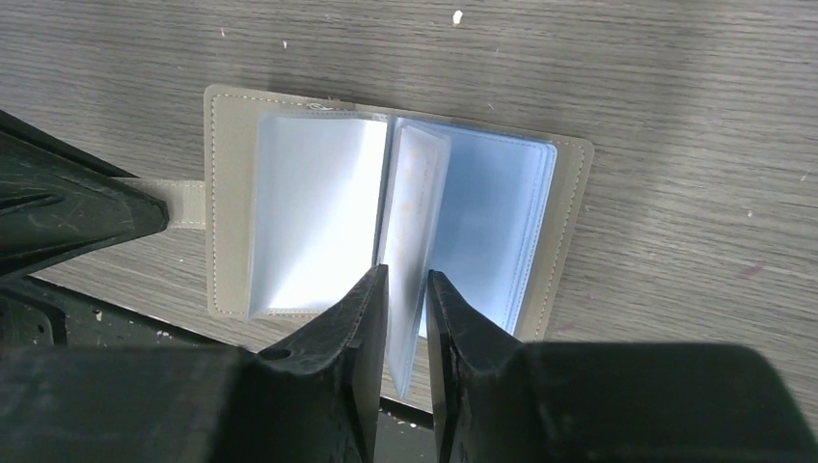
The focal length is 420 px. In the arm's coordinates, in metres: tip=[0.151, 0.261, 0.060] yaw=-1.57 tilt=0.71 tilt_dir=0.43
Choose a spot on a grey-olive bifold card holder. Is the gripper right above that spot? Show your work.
Grey-olive bifold card holder: pixel (350, 187)
Going straight down, the gripper lands at: (406, 276)
Offset right in the image ≈ -0.033 m
Offset up in the image ≈ 0.028 m
Image right, in the arm's axes = (cos(yaw), sin(yaw)) = (cos(-1.57), sin(-1.57)) = (0.001, -1.000)
Image up, in the arm's axes = (-sin(yaw), cos(yaw)) = (1.000, 0.001)
Move = offset right * image right + offset up * image up = -0.033 * (0.001, -1.000) + 0.028 * (1.000, 0.001) = (0.028, 0.033) m
New position = tip + move = (0.151, 0.261) + (0.028, 0.033) = (0.179, 0.294) m
Distance to move = sqrt(0.028^2 + 0.033^2) = 0.043 m
Lined up (within 0.02 m)? 0.043 >= 0.02, so no
